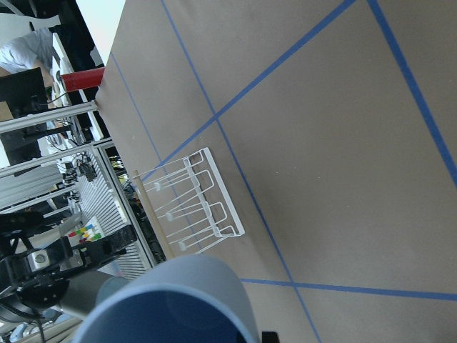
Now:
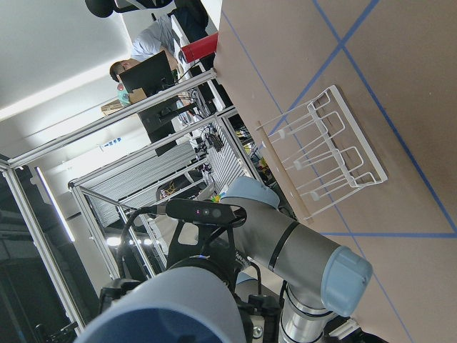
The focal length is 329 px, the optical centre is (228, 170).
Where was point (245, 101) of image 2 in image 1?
[126, 141]
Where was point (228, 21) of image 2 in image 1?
[116, 63]
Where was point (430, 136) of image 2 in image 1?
[276, 204]
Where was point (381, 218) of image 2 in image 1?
[238, 265]
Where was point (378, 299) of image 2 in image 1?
hidden
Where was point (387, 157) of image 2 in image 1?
[245, 215]
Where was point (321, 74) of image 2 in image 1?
[197, 136]
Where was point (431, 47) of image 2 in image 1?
[279, 139]
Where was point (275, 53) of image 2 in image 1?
[159, 106]
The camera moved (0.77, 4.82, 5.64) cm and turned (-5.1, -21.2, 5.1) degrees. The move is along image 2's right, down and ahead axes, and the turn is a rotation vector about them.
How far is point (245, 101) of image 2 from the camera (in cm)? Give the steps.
Same point in image 1: (126, 141)
Lens distortion: small
Without the rotation = (126, 141) rotated by (5.1, 21.2, -5.1) degrees = (247, 116)
Parallax in y = 116 - 101 = 15 px
Pixels from centre = 116 - 170 = -54 px
Depth = (focal length * move down - pixels from centre * move ahead) / parallax = (329 * 4.82 - (-54) * 5.64) / 15 = (1585.78 - (-304.56)) / 15 = 1890.34 / 15 = 126.0 cm
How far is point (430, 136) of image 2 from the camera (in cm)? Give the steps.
Same point in image 1: (276, 204)
Lens distortion: small
Without the rotation = (276, 204) rotated by (5.1, 21.2, -5.1) degrees = (415, 166)
Parallax in y = 166 - 136 = 30 px
Pixels from centre = 166 - 170 = -4 px
Depth = (focal length * move down - pixels from centre * move ahead) / parallax = (329 * 4.82 - (-4) * 5.64) / 30 = (1585.78 - (-22.56)) / 30 = 1608.34 / 30 = 53.6 cm
